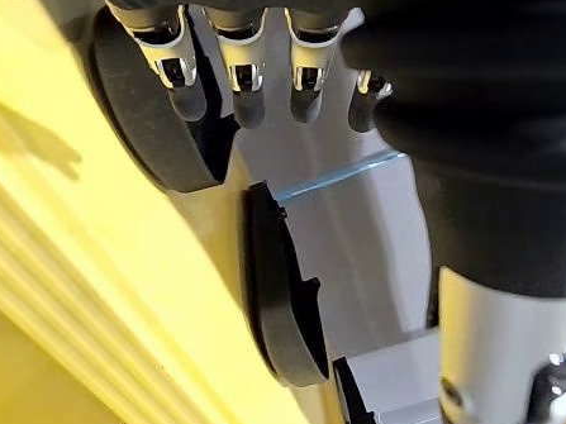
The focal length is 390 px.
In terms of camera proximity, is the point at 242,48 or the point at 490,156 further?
the point at 242,48

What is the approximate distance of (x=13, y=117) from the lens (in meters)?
0.114

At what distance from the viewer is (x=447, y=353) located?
0.077 metres

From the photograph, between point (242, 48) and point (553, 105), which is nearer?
point (553, 105)

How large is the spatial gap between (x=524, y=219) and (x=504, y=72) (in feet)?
0.067

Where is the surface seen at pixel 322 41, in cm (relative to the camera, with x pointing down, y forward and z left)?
(-6.6, 15.7, -1.5)

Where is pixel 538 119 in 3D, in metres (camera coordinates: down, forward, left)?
(-0.012, 0.052, -0.032)

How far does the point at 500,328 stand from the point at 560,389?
0.017 m

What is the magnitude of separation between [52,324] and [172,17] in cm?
10.2

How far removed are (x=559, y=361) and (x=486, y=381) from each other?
12 mm

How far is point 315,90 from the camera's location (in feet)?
0.612

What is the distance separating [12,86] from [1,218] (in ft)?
0.152

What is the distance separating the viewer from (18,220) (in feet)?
0.328

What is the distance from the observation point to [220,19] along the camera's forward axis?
14.1 centimetres

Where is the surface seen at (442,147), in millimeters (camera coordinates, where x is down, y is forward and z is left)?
(-9, 59, -23)

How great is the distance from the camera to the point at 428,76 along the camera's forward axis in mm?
56

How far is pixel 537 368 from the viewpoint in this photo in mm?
67

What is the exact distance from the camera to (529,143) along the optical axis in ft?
0.173

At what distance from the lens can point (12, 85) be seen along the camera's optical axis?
120mm

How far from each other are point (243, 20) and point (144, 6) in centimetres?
5.5
